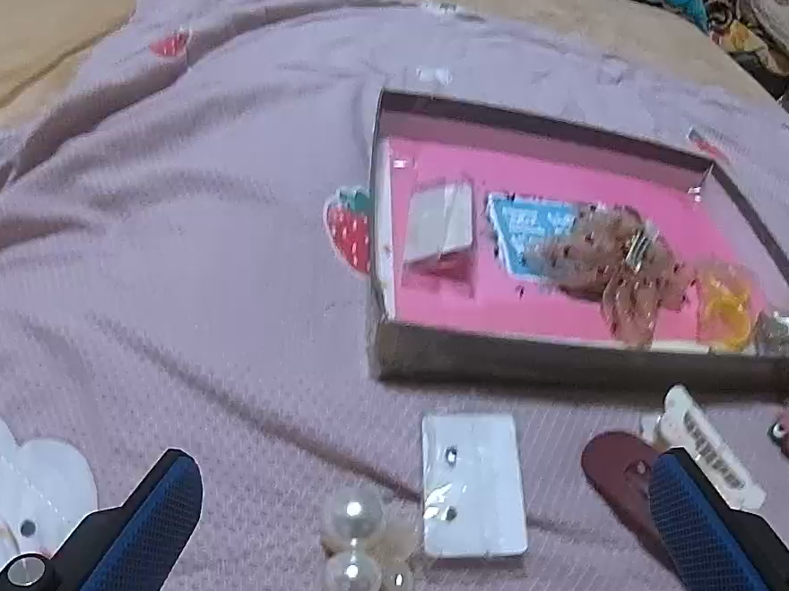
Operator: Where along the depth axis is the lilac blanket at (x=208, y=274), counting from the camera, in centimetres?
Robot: 27.5 centimetres
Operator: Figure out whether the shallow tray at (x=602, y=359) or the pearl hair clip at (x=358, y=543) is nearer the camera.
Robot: The pearl hair clip
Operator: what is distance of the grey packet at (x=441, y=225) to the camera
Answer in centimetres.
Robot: 31.3 centimetres
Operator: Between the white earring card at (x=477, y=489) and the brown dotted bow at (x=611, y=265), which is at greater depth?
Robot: The brown dotted bow
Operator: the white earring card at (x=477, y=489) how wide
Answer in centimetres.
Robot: 4.1 centimetres
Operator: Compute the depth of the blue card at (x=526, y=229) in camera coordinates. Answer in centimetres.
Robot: 35.5 centimetres
